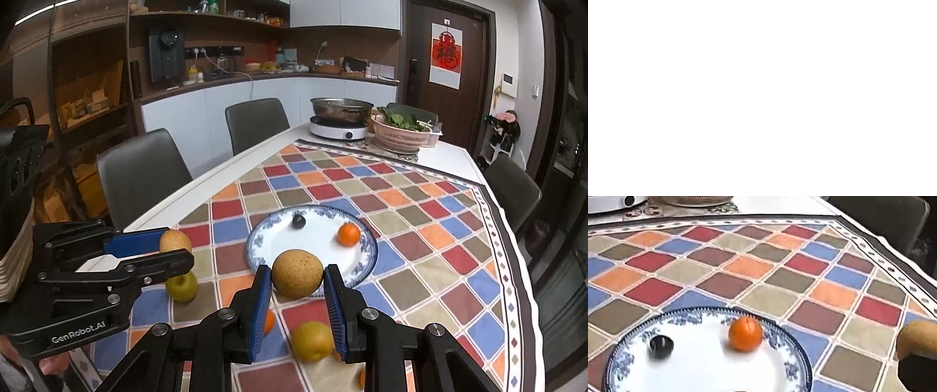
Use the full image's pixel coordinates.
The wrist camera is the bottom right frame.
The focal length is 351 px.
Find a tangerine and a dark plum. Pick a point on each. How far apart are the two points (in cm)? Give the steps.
Tangerine: at (746, 333), depth ≈ 39.0 cm
Dark plum: at (661, 346), depth ≈ 37.7 cm
Gap across the image ≈ 9.3 cm
Depth gap = 39.0 − 37.7 = 1.3 cm
Straight-line distance = √(gap across the image² + depth gap²) = √(9.3² + 1.3²) = 9.4 cm
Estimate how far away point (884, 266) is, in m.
0.636
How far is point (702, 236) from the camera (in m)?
0.682
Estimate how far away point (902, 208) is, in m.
0.778
